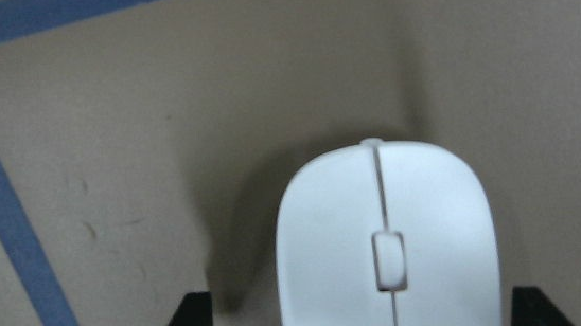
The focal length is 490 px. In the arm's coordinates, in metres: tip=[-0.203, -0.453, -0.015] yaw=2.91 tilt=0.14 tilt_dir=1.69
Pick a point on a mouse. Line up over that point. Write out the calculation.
Mouse: at (387, 260)
Going straight down, the gripper lands at: (359, 303)
Error right in the image ≈ 0.004 m
Error up in the image ≈ 0.031 m
Image right, in the arm's axes = (cos(yaw), sin(yaw)) = (cos(2.91), sin(2.91)) = (-0.973, 0.230)
Image up, in the arm's axes = (-sin(yaw), cos(yaw)) = (-0.230, -0.973)
Move = error right · image right + error up · image up = 0.004 · (-0.973, 0.230) + 0.031 · (-0.230, -0.973) = (-0.011, -0.029) m
Target = tip + move = (-0.203, -0.453) + (-0.011, -0.029) = (-0.214, -0.482) m
Length of the move = √((-0.011)² + (-0.029)²) = 0.031 m
Lined up before moving (within 0.02 m)? 0.031 ≥ 0.02, so no
